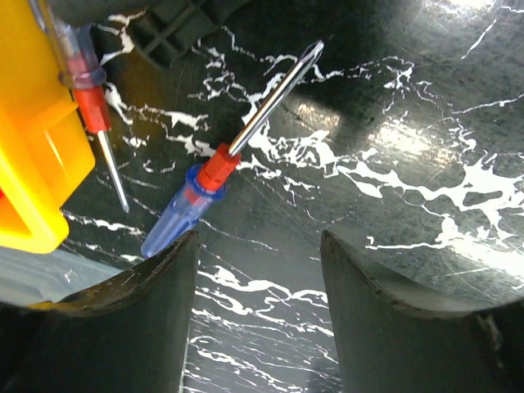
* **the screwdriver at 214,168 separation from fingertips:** 4.5 cm
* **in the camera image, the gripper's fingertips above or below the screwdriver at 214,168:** below
